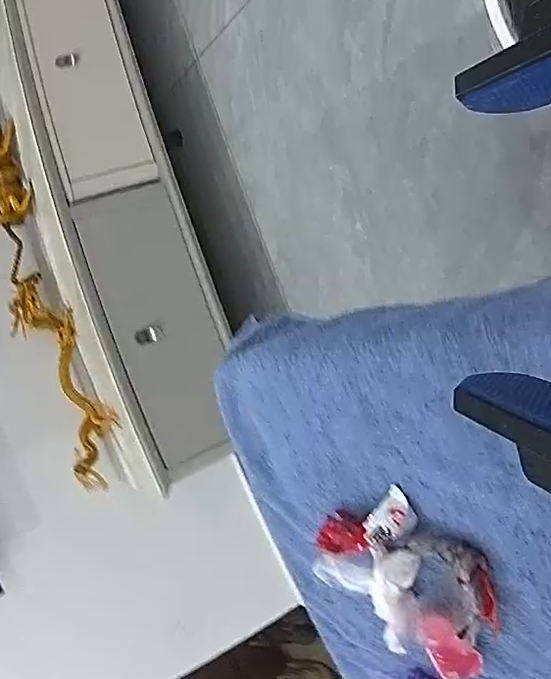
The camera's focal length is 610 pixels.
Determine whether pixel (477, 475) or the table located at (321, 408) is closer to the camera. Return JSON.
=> {"value": "pixel (477, 475)"}
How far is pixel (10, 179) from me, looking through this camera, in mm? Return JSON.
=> {"value_mm": 1267}
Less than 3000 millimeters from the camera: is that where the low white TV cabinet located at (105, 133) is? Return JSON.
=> {"value": true}
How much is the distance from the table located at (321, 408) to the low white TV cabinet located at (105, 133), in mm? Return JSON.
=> {"value_mm": 1010}
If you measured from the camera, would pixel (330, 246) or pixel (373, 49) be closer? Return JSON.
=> {"value": "pixel (373, 49)"}
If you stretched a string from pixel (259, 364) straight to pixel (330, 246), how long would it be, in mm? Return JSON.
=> {"value_mm": 660}
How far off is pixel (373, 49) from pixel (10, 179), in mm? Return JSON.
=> {"value_mm": 876}
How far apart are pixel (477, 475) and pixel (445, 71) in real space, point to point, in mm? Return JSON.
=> {"value_mm": 647}
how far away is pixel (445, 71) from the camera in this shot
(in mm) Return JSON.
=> {"value_mm": 785}
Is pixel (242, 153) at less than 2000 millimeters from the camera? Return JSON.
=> {"value": true}
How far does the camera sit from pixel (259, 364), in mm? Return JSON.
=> {"value_mm": 529}
